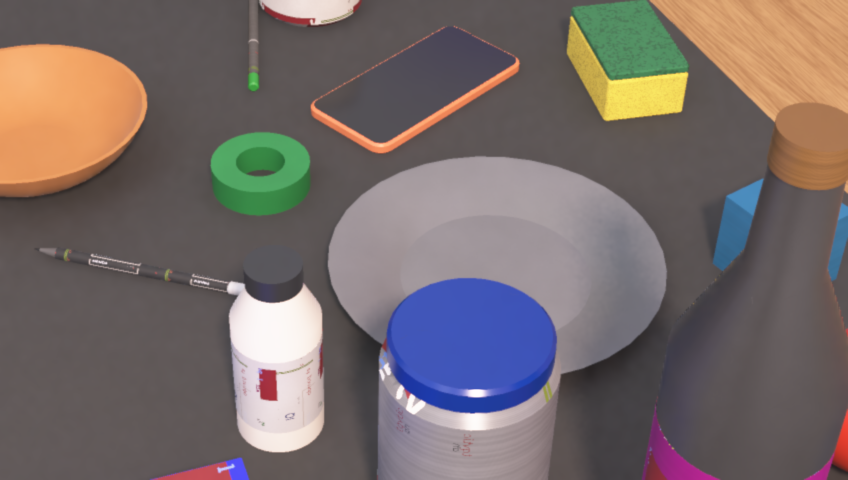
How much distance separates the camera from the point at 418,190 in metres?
0.956

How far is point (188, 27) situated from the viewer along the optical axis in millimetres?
1122

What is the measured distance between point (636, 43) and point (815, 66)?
1678 mm

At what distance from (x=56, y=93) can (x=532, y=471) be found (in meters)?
0.494

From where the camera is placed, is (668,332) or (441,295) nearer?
(441,295)

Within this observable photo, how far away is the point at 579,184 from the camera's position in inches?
37.83

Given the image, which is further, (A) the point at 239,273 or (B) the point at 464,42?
(B) the point at 464,42

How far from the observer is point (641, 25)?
41.95 inches

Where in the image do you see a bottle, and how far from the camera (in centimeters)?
(277, 352), 75.2 centimeters

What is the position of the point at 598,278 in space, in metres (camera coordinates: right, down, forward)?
(0.107, 0.024, 0.908)

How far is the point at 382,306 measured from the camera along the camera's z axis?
87.4 cm

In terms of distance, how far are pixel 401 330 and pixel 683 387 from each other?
0.147m

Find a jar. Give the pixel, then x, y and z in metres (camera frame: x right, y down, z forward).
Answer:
(467, 385), at (0.019, 0.064, 0.655)

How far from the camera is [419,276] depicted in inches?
35.70

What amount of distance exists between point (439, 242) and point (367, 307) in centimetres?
8.5

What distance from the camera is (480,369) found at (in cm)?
66.3

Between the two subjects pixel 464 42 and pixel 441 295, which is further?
pixel 464 42

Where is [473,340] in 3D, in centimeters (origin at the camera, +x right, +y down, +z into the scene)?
(2.3, 4.6, 67.7)

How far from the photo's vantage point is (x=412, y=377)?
661 millimetres
